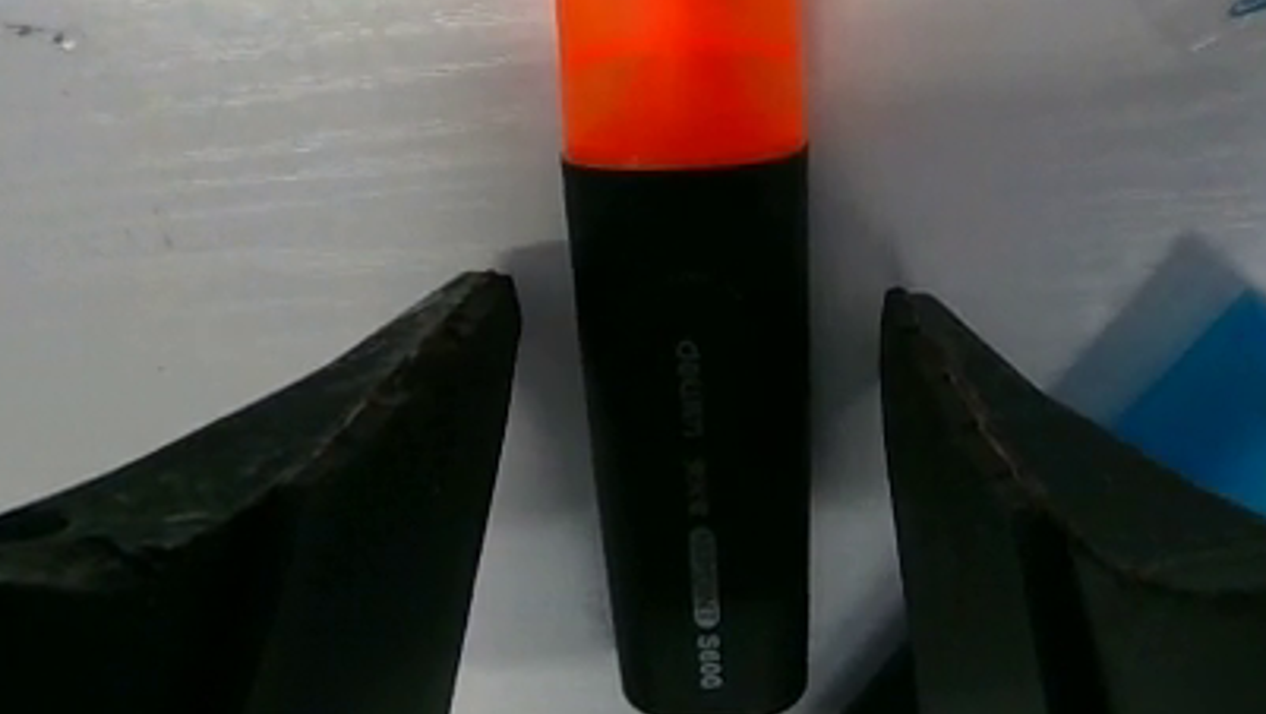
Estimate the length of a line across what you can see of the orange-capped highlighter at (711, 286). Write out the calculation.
Actual size ≈ 2.6 cm
Opposite edges: (575, 293), (805, 282)
Apparent size = √((805 - 575)² + (293 - 282)²) = 230 px
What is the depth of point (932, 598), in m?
0.103
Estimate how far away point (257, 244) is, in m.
0.153
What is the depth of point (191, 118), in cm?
15.0
